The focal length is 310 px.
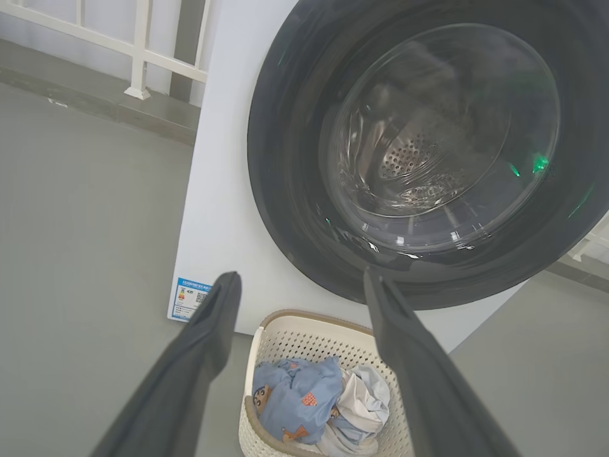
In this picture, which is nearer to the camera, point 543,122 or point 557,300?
point 543,122

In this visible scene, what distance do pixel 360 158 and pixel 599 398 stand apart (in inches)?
40.87

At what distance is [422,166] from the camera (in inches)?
17.81

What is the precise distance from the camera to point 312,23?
0.958 ft

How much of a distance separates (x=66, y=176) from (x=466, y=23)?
90.7cm

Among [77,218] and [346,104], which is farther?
[77,218]

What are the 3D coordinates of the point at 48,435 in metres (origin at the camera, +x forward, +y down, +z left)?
(0.402, 0.271, 0.334)

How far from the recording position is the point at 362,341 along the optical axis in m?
0.580

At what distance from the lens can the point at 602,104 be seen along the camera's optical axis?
0.330 m

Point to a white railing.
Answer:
(140, 50)

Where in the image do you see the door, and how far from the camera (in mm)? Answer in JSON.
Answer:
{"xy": [286, 159], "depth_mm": 370}

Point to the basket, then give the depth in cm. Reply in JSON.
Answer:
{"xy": [311, 317], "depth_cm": 55.4}

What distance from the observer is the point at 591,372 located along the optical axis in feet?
3.027

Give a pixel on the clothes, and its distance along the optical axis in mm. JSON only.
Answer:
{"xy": [317, 403], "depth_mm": 455}

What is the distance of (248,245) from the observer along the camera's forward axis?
0.470m

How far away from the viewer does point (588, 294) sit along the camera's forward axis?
4.456 feet

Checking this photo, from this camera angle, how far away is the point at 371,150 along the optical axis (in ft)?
1.425

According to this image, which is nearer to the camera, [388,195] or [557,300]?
[388,195]

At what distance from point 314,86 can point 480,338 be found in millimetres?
860

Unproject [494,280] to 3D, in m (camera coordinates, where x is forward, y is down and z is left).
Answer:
(0.466, 0.079, -0.288)

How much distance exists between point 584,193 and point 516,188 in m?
0.078
